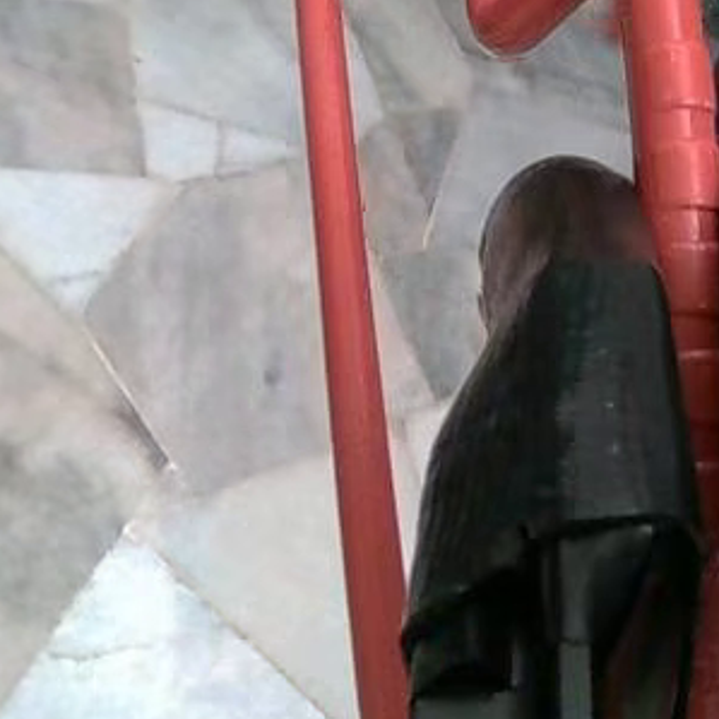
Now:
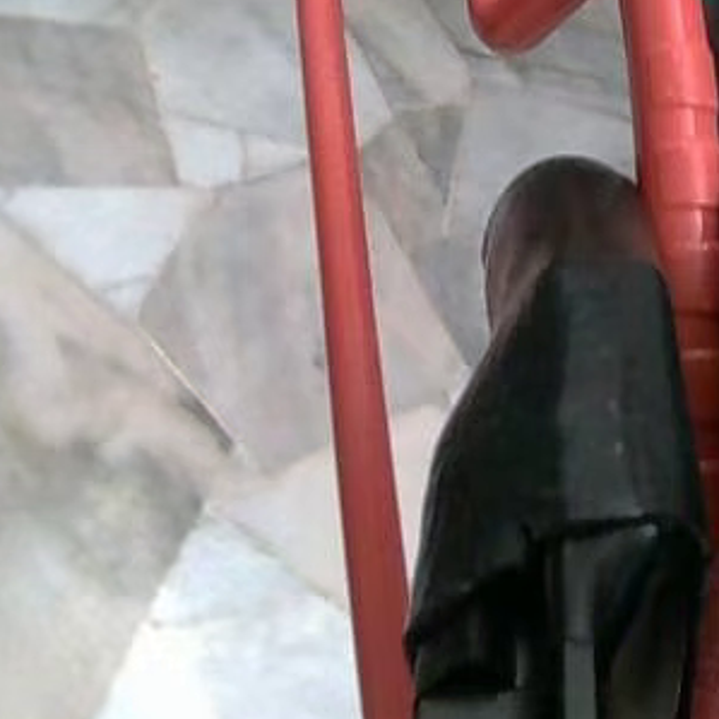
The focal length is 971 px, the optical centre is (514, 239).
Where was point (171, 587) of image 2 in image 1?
[77, 614]
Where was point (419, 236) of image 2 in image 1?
[395, 248]
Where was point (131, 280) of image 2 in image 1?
[80, 274]
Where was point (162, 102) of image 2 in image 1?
[140, 86]
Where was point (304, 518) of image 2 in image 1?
[232, 547]
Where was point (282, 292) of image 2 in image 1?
[242, 298]
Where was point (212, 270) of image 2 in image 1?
[170, 270]
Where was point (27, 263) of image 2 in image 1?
out of view
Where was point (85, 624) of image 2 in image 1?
out of view
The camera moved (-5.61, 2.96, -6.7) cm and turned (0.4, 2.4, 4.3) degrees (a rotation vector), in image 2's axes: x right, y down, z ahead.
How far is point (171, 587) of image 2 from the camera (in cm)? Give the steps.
Match in image 1: (77, 614)
Lens distortion: small
Without the rotation = (77, 614) rotated by (-0.4, -2.4, -4.3) degrees = (56, 663)
Parallax in x = 56 − 171 = -115 px
Pixels from centre = 56 − 514 = -458 px
Depth = (focal length × move right − pixels from centre × move ahead) ÷ parallax = (971 × (-5.61) − (-458) × (-6.7)) ÷ (-115) = (-5447.31 − 3068.6) ÷ (-115) = -8515.91 ÷ (-115) = 74.1 cm
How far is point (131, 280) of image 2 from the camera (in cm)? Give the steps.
Match in image 1: (80, 274)
Lens distortion: small
Without the rotation = (80, 274) rotated by (-0.4, -2.4, -4.3) degrees = (34, 316)
Parallax in x = 34 − 131 = -97 px
Pixels from centre = 34 − 514 = -480 px
Depth = (focal length × move right − pixels from centre × move ahead) ÷ parallax = (971 × (-5.61) − (-480) × (-6.7)) ÷ (-97) = (-5447.31 − 3216) ÷ (-97) = -8663.31 ÷ (-97) = 89.3 cm
